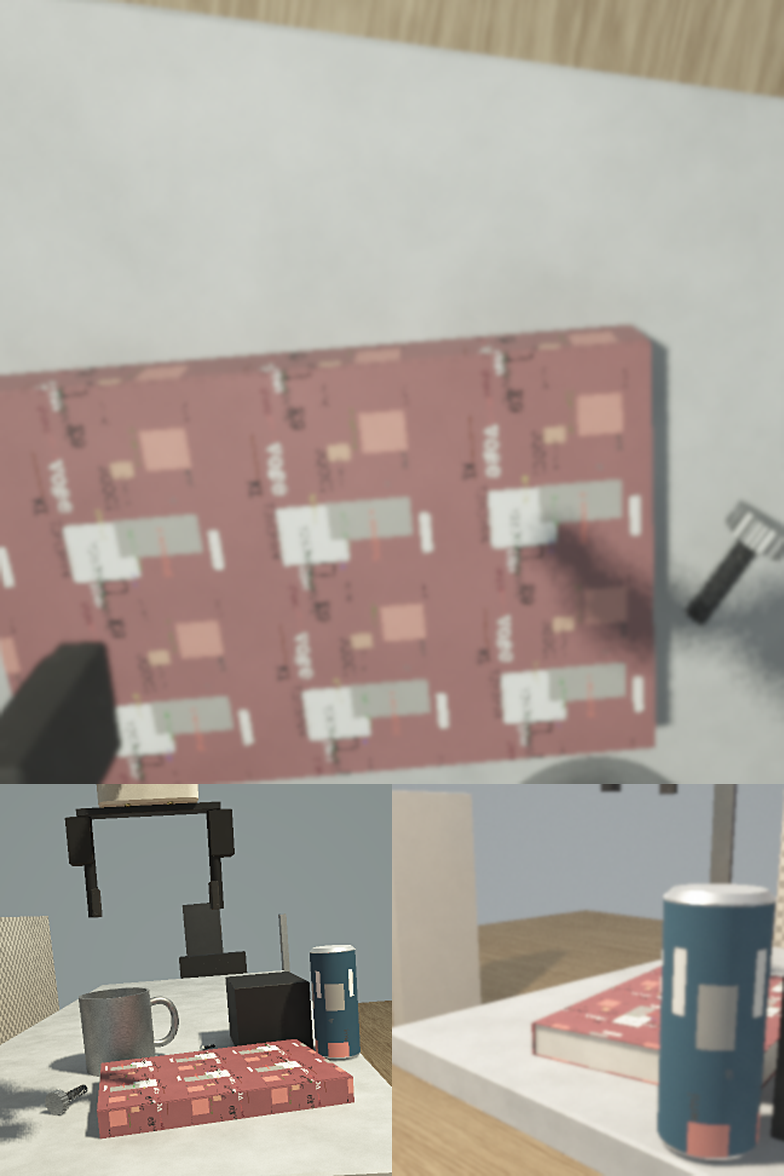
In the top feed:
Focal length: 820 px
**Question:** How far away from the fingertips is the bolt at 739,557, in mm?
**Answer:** 222 millimetres

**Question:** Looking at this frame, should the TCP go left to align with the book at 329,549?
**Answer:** Yes

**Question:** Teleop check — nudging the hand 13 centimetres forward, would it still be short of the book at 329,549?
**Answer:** Yes

